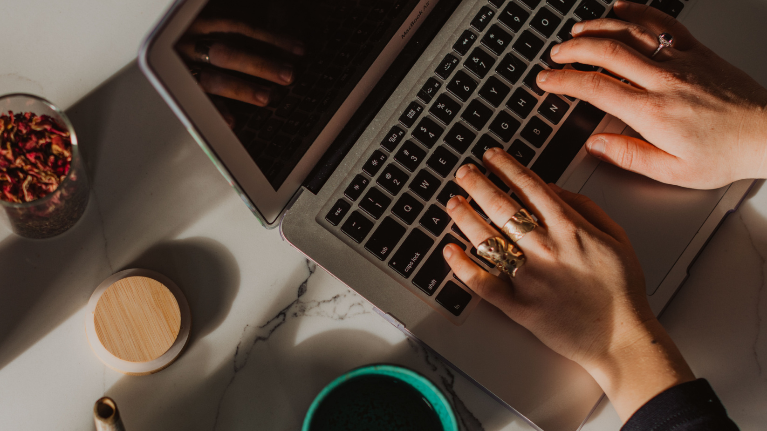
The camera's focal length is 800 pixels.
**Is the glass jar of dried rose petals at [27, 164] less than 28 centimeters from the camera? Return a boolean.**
false

